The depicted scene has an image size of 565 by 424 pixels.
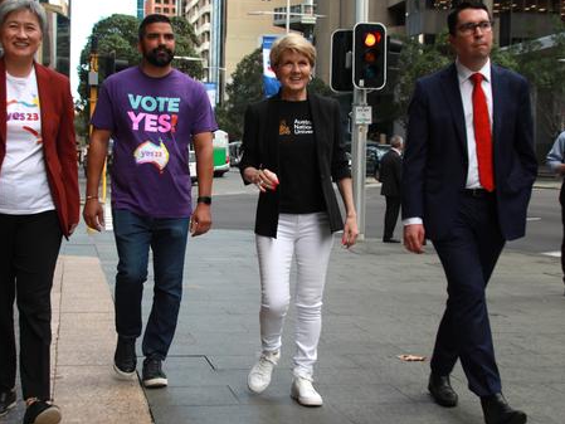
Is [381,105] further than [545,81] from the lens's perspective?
Yes

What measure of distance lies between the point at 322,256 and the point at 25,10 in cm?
188

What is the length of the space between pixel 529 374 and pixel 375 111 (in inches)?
2451

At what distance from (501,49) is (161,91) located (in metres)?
50.0

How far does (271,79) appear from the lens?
77.3 feet

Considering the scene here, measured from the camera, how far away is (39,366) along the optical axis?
3937mm

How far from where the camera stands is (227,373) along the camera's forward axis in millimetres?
5123

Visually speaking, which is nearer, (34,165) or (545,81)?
(34,165)

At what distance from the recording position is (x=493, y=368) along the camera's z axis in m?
4.13

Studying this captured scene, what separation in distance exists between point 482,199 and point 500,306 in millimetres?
3996

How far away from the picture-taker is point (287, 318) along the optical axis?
704cm

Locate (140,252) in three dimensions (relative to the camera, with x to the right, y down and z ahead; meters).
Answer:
(-0.74, 0.21, 4.71)

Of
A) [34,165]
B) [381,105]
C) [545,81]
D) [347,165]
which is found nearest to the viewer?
[34,165]

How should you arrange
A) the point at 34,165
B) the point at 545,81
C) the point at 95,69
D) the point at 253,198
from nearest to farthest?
the point at 34,165, the point at 95,69, the point at 253,198, the point at 545,81

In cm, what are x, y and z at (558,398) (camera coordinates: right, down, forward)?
(144, 97, 475)

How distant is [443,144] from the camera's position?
4332 millimetres

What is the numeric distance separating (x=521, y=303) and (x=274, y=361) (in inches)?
164

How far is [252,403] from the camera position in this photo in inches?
178

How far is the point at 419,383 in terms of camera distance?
503 cm

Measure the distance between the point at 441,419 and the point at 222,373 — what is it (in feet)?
4.42

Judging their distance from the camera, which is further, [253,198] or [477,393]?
[253,198]

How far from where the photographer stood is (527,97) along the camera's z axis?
14.2ft

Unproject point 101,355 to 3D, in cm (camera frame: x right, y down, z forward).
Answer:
(-109, 86, 541)
